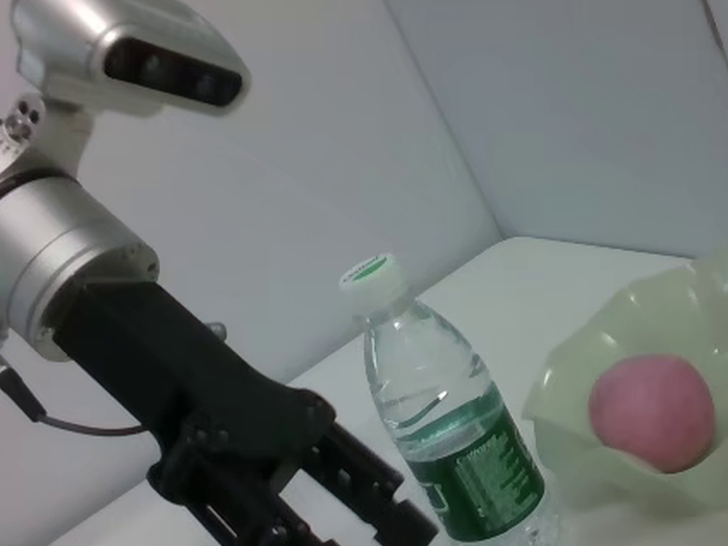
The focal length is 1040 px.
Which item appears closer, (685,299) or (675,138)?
(685,299)

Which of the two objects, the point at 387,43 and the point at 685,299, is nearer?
the point at 685,299

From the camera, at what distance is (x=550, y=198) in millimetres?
892

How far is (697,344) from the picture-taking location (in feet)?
1.981

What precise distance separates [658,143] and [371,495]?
401 millimetres

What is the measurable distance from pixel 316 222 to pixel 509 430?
46.6 cm

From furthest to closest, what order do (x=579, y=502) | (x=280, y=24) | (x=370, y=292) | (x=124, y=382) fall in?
(x=280, y=24), (x=579, y=502), (x=370, y=292), (x=124, y=382)

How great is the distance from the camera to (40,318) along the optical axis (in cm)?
41.6

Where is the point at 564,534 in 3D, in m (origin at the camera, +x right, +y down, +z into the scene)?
(0.106, 0.139, 0.539)

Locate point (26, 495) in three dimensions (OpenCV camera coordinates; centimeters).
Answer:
(-27.8, 18.5, 88.5)

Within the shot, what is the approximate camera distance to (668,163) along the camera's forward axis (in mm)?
720

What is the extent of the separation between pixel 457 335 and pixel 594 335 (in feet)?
0.458

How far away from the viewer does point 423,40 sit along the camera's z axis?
930mm

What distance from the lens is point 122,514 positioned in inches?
33.78

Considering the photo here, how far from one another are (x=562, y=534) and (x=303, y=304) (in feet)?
1.503

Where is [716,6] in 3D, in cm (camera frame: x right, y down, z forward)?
(20.3, -15.4, 59.8)

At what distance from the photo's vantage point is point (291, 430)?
1.303 ft

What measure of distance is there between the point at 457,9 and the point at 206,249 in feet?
0.962

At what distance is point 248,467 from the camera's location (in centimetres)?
38.9

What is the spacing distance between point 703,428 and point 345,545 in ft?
0.786

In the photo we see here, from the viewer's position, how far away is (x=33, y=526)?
2.920 ft

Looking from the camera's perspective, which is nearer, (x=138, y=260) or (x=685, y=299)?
(x=138, y=260)

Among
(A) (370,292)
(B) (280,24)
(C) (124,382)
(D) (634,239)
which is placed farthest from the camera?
(B) (280,24)
